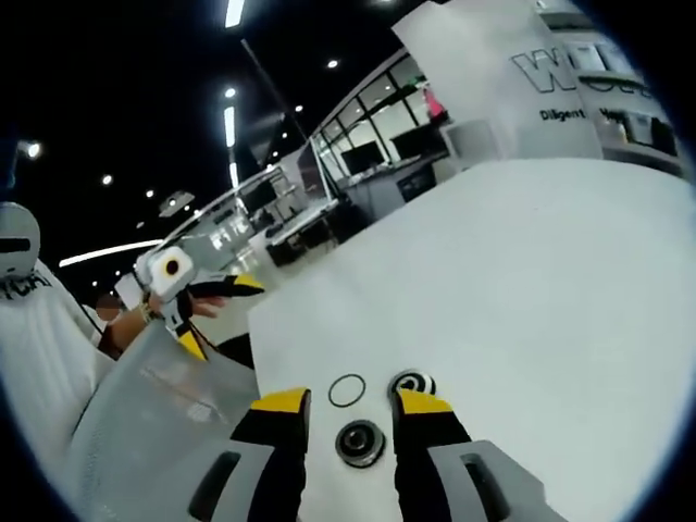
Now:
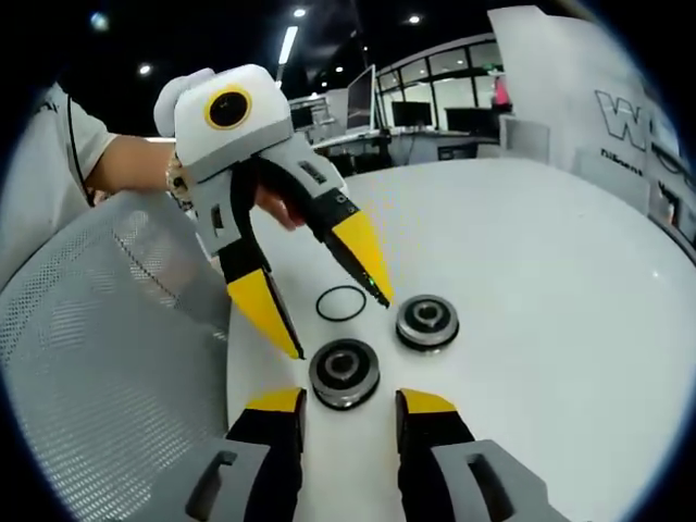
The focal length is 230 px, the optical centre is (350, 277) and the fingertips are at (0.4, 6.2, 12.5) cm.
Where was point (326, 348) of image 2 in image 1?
[343, 430]
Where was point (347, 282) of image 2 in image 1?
[347, 371]
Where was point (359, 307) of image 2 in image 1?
[360, 391]
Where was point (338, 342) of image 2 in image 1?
[350, 424]
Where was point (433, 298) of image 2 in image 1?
[411, 372]
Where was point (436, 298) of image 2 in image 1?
[414, 371]
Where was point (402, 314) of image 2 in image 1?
[390, 392]
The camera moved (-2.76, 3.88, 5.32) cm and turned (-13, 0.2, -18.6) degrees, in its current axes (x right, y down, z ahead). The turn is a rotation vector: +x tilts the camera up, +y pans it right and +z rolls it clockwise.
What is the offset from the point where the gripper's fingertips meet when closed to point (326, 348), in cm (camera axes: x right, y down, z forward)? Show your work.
In image 1: (343, 430)
Lens distortion: too large to triangulate
Depth ≈ 13.6 cm
Right of the camera ≈ -1.5 cm
Down from the camera ≈ 4.4 cm
From the fingertips = (right, down, depth) - fingertips = (-1.5, 4.4, 13.6) - (0.4, 6.2, 12.5) = (-1.9, -1.8, 1.1) cm
Would closing now pinch that exact spot? no
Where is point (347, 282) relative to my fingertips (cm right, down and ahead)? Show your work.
In image 1: (347, 371)
Lens distortion: too large to triangulate
Depth ≈ 21.9 cm
Right of the camera = (x - centre x) * depth / focal length = (347 - 350) * 21.9 / 230 = -0.3 cm
Down from the camera = (y - centre y) * depth / focal length = (282 - 277) * 21.9 / 230 = 0.5 cm
From the fingertips = (right, down, depth) - fingertips = (-0.3, 0.5, 21.9) - (0.4, 6.2, 12.5) = (-0.7, -5.7, 9.4) cm
Would closing now pinch that exact spot? no
